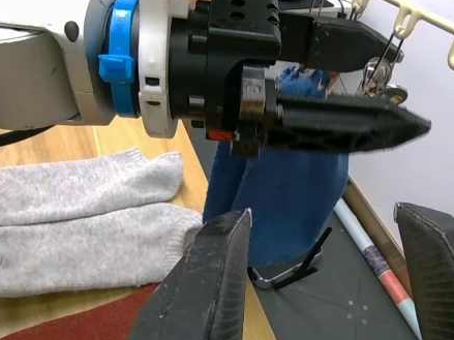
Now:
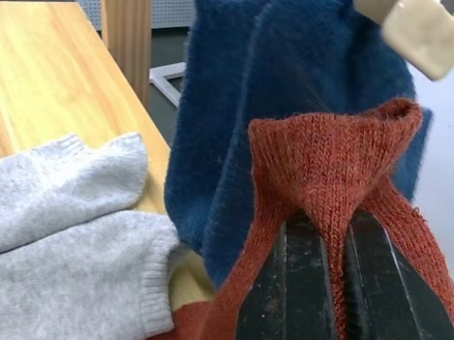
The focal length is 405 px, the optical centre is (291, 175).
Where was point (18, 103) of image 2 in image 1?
hidden
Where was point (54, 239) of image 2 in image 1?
[117, 213]
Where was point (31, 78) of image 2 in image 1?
hidden
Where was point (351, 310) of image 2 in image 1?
on the gripper
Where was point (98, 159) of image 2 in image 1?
[151, 166]
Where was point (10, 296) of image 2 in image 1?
[88, 242]
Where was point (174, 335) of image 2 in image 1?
hidden
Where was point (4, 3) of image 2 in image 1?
hidden
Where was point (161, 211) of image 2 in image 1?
[187, 206]
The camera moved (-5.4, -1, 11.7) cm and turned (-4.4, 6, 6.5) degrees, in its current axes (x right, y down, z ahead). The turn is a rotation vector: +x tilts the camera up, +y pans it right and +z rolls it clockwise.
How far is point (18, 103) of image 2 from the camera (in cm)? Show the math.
Match in image 1: hidden, so can't triangulate
Depth by eye ~ 32.3 cm
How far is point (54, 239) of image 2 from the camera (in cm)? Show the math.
Match in image 1: (117, 213)
Lens distortion: small
Without the rotation = (117, 213) rotated by (4.4, -6, -6.5) degrees = (70, 206)
Parallax in y = 206 - 239 = -33 px
Pixels from centre = 206 - 175 = 31 px
Depth = (focal length * move down - pixels from centre * move ahead) / parallax = (405 * (-1) - 31 * 11.7) / (-33) = (-405 - 362.7) / (-33) = -767.7 / (-33) = 23.3 cm
